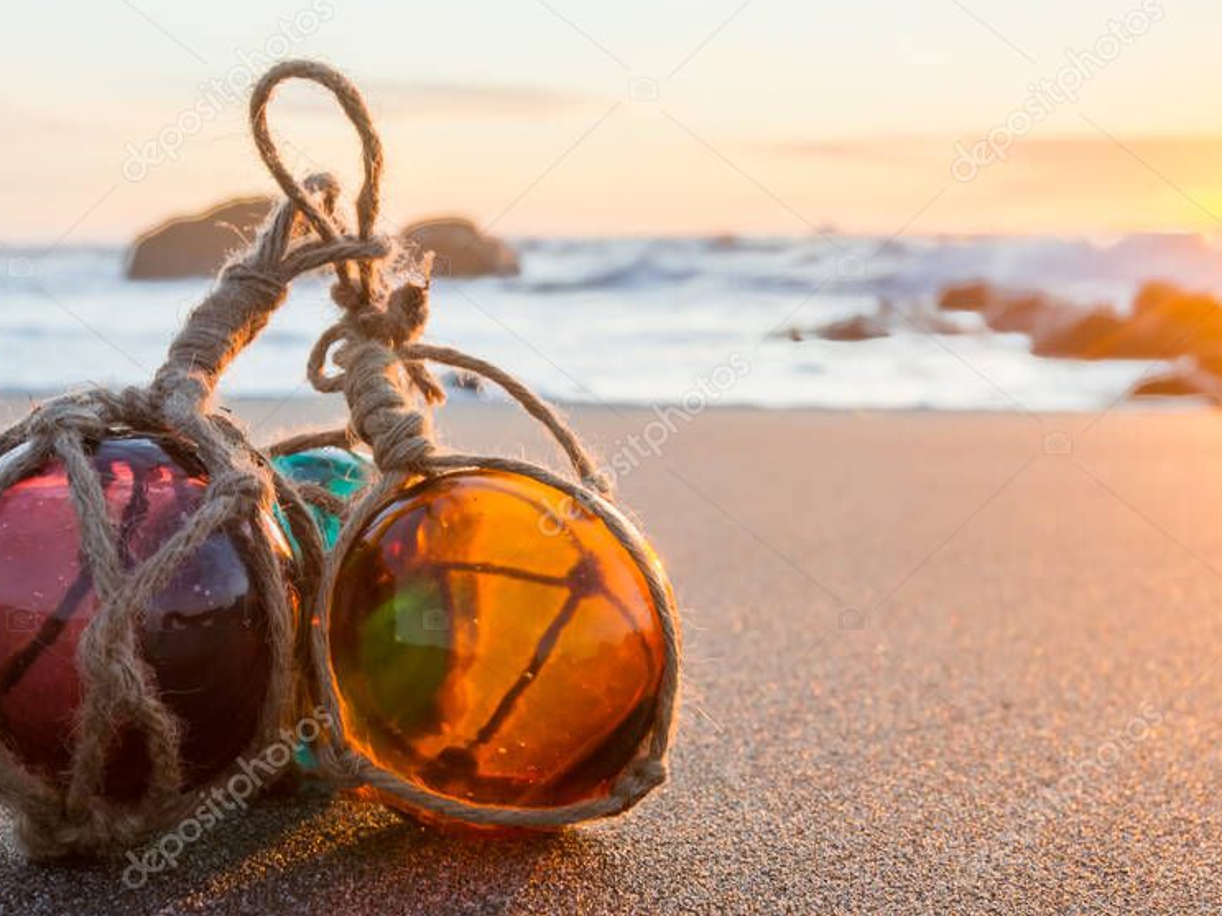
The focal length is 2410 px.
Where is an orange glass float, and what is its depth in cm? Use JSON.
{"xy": [494, 642], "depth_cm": 56.6}
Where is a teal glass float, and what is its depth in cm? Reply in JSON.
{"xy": [326, 477], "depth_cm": 65.5}
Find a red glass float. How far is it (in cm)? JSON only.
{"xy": [58, 597], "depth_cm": 55.9}
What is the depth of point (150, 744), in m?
0.57
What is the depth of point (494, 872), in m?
0.59
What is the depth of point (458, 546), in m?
0.57
